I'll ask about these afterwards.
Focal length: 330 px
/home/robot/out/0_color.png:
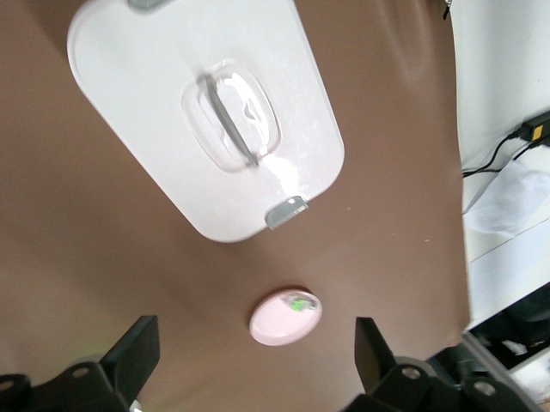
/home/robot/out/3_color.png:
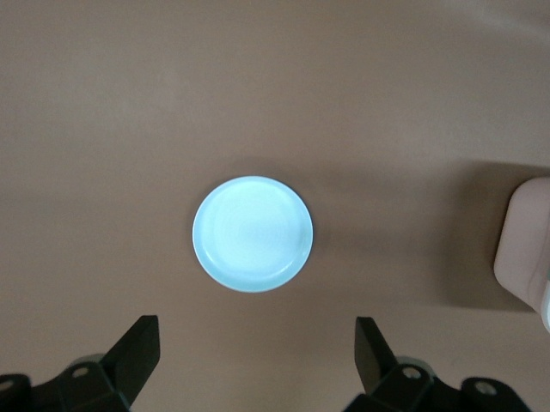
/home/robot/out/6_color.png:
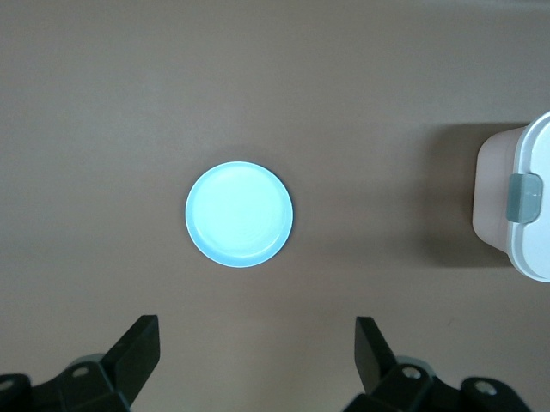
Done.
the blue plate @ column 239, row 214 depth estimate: 0.59m
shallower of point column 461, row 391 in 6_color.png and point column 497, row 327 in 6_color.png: point column 461, row 391 in 6_color.png
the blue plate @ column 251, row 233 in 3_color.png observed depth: 0.53m
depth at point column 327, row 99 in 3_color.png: 0.50m
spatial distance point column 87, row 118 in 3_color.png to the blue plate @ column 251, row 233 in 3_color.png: 0.29m
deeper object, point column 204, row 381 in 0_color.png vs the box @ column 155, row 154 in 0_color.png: point column 204, row 381 in 0_color.png
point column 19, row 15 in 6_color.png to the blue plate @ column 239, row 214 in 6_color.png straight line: 0.48m
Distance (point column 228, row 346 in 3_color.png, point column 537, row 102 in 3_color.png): 0.64m
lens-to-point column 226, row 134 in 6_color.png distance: 0.57m
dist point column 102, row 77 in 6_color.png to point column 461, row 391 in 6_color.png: 0.64m
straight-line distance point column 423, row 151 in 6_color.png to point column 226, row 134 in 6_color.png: 0.34m
